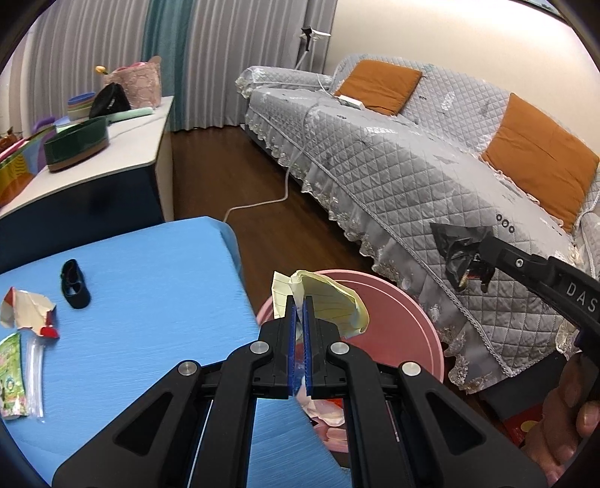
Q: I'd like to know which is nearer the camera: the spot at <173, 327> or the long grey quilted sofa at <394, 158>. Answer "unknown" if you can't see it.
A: The spot at <173, 327> is the nearer one.
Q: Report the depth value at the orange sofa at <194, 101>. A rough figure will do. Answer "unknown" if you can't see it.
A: unknown
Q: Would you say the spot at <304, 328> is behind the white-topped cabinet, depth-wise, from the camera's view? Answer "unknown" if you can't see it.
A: nope
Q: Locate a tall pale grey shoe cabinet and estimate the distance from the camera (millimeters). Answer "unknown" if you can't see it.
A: unknown
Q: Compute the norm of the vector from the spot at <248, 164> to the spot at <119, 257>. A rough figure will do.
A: About 1136 millimeters apart.
